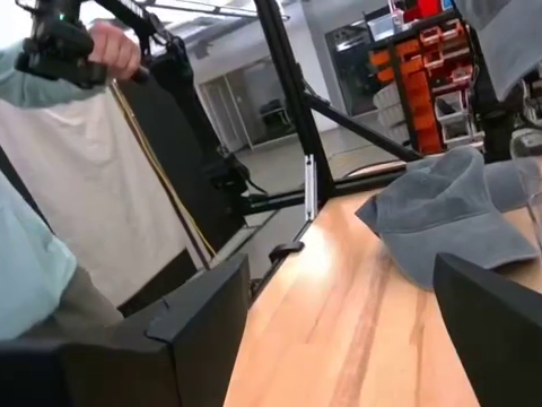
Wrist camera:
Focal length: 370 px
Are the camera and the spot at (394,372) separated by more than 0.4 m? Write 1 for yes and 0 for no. 0
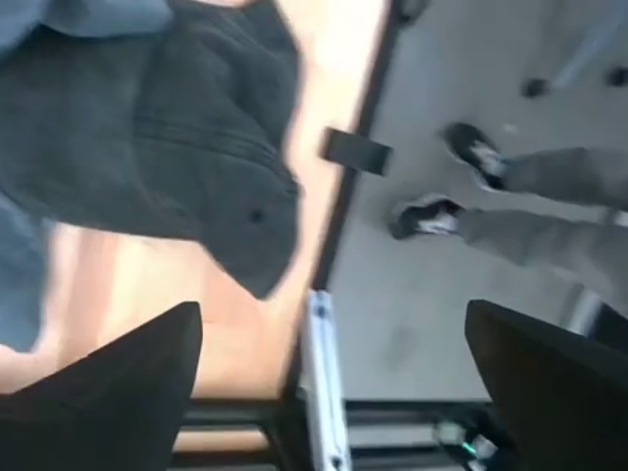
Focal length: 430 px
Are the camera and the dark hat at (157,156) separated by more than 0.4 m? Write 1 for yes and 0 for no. 0
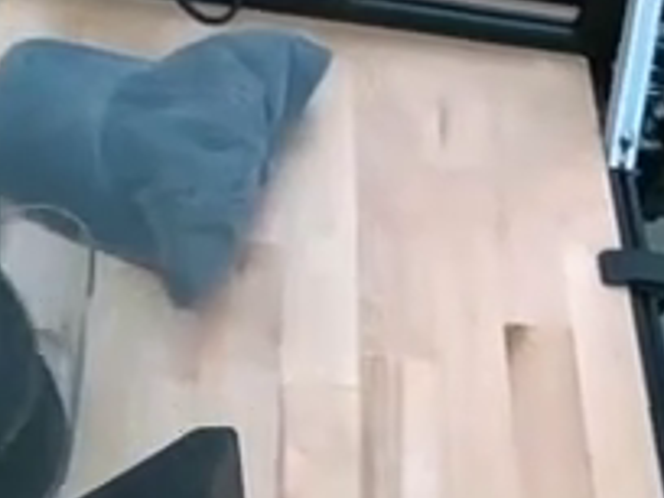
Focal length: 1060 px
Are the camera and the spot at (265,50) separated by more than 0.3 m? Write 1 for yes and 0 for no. 1
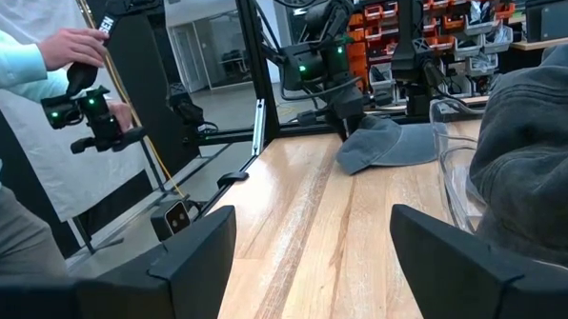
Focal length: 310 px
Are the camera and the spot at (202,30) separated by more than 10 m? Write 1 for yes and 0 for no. 0
